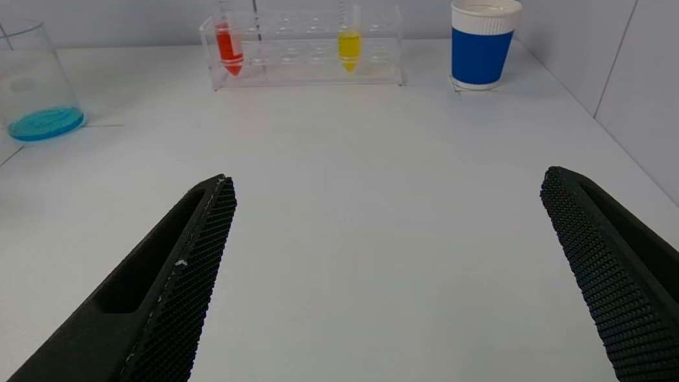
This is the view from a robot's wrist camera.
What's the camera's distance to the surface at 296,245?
Approx. 0.305 m.
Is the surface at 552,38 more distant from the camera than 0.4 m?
Yep.
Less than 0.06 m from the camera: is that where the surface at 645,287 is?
Nope.
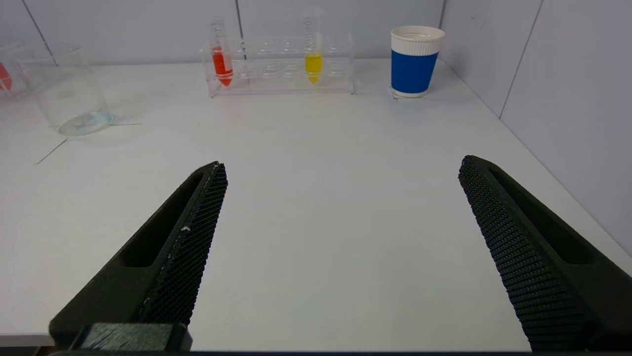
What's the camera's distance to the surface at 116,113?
Approx. 0.486 m.
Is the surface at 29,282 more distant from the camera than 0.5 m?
Nope.
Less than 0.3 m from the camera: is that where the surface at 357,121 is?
Nope.
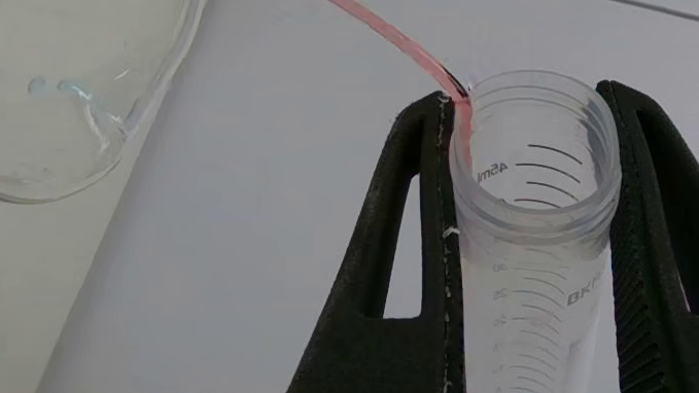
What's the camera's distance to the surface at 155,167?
Approx. 0.393 m.
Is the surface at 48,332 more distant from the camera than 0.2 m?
Yep.
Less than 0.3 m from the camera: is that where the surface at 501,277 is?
Yep.
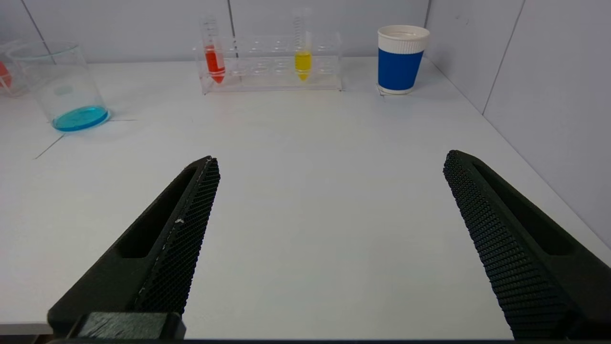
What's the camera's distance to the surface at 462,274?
Approx. 0.242 m.
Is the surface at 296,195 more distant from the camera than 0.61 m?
Nope.
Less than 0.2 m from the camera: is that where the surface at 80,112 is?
Nope.
